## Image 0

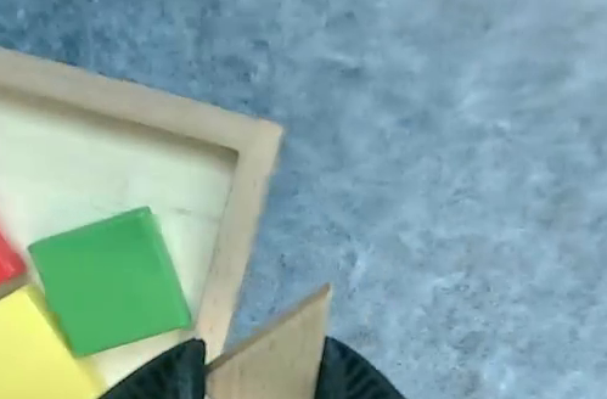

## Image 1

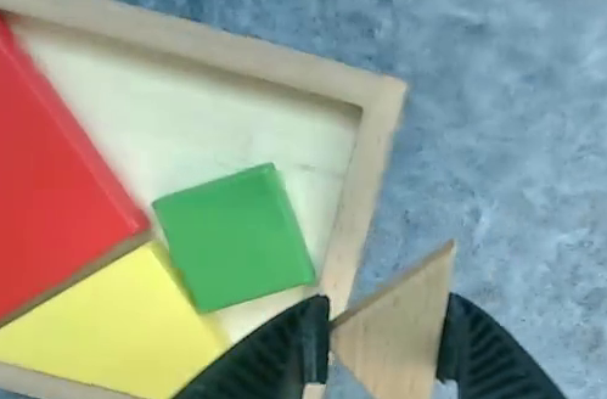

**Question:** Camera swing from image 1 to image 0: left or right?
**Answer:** right

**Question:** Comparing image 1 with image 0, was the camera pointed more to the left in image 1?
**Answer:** yes

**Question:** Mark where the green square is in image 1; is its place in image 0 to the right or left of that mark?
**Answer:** left

